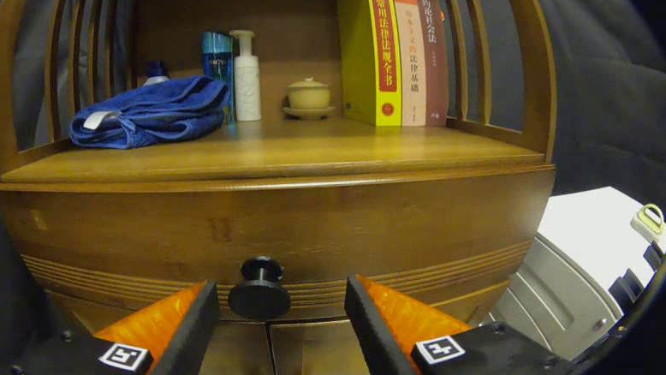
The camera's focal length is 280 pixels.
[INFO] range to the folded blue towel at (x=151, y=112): 9.3 inches
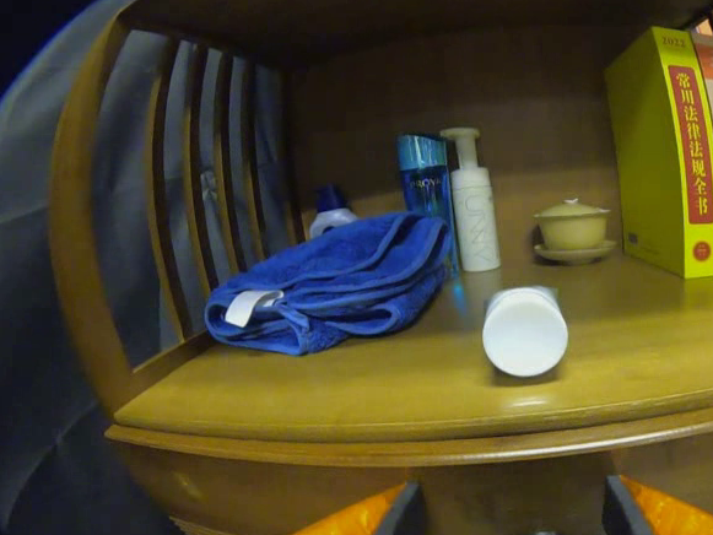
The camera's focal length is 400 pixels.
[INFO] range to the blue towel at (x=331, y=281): 10.9 inches
